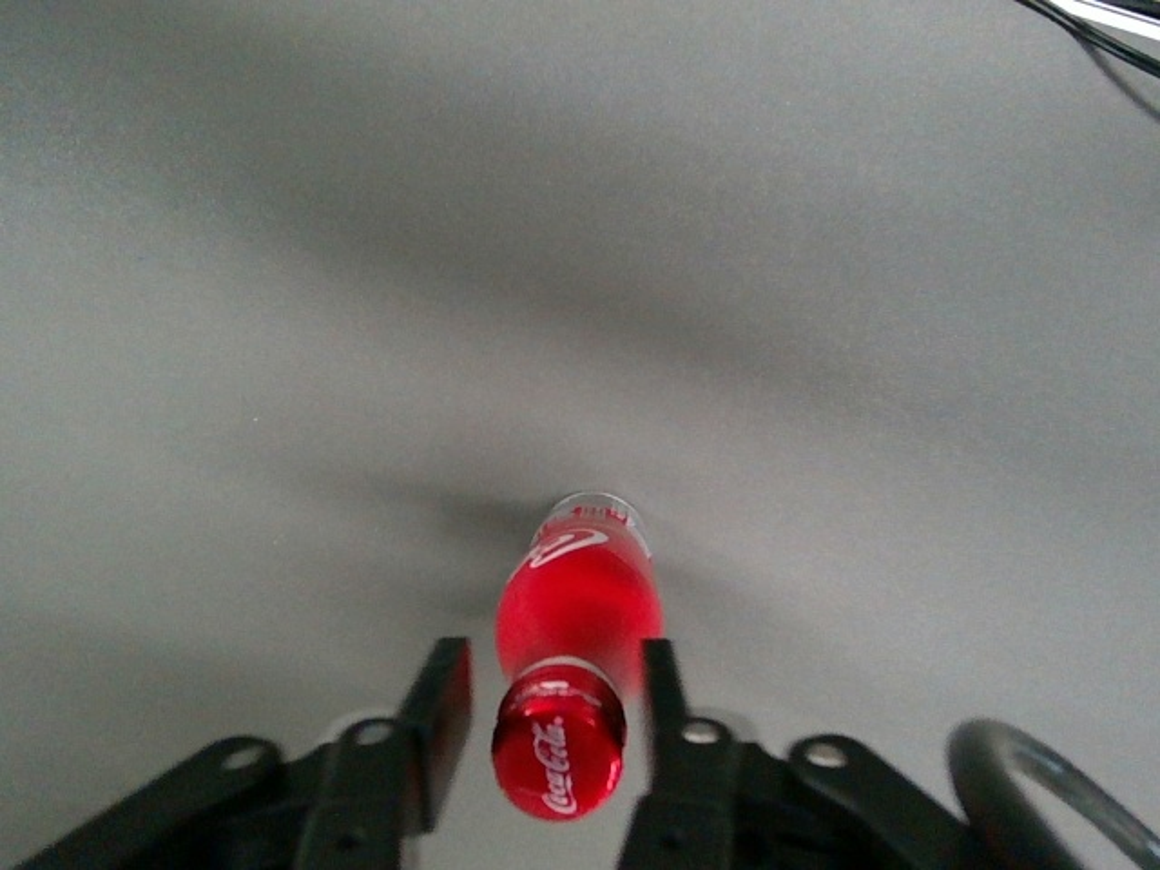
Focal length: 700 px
Q1. If a level laser beam moves downward across the image from its top, which of the round shiny red cap at 557,742 or the bottle at 577,606 does it cross first? Format: JSON
A1. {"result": "the bottle"}

Q2. Rotating the picture 90 degrees counterclockwise, which would sit farther right, the round shiny red cap at 557,742 or the bottle at 577,606? Format: JSON
A2. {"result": "the round shiny red cap"}

